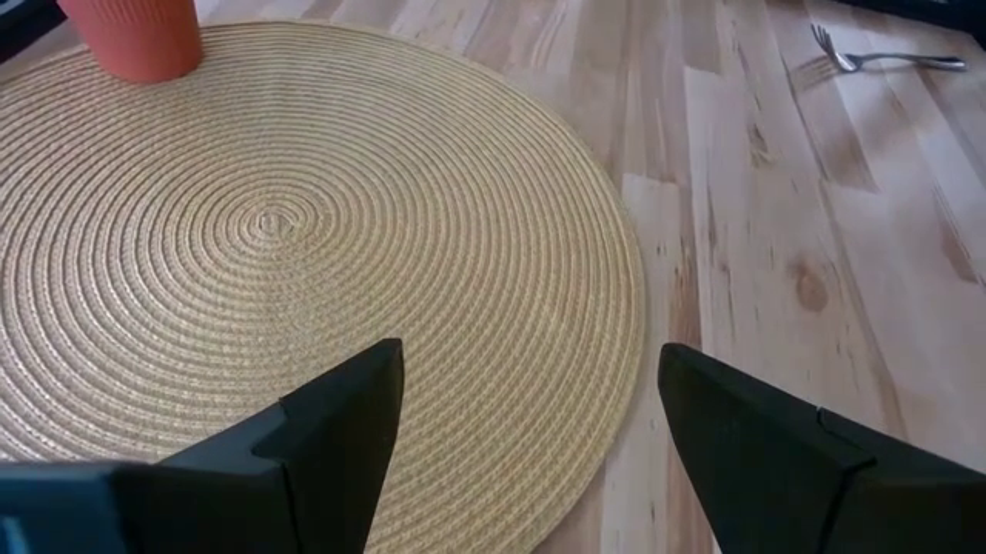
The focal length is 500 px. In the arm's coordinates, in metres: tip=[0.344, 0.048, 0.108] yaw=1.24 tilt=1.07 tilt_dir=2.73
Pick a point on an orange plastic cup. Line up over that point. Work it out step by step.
Orange plastic cup: pixel (139, 33)
Going straight down, the gripper lands at: (485, 511)
Offset right in the picture: about -0.200 m
Offset up in the picture: about 0.223 m
Picture right, in the arm's axes = (cos(yaw), sin(yaw)) = (cos(1.24), sin(1.24)) = (0.325, 0.946)
Picture up, in the arm's axes = (-sin(yaw), cos(yaw)) = (-0.946, 0.325)
Move = offset right * picture right + offset up * picture up = -0.200 * (0.325, 0.946) + 0.223 * (-0.946, 0.325) = (-0.276, -0.117) m
Target = tip + move = (0.344, 0.048) + (-0.276, -0.117) = (0.068, -0.069) m
Length of the move = sqrt((-0.276)^2 + (-0.117)^2) = 0.300 m
Lined up to begin with (within 0.02 m)? 0.300 >= 0.02, so no
